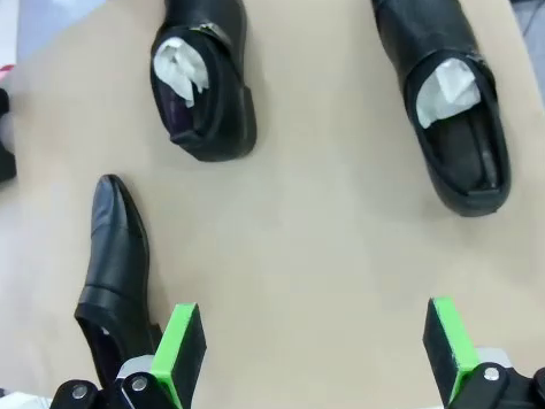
Estimate how far from the lens point <251, 23> is. [cm] Return JSON. Answer: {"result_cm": 44.3}
Now determine: the shoes at <440, 79> or point <106, 206>, which is farther from the camera? Return JSON. Answer: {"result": "point <106, 206>"}
Does point <223, 113> or point <267, 145> sit farther from the camera? Return JSON. Answer: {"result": "point <267, 145>"}
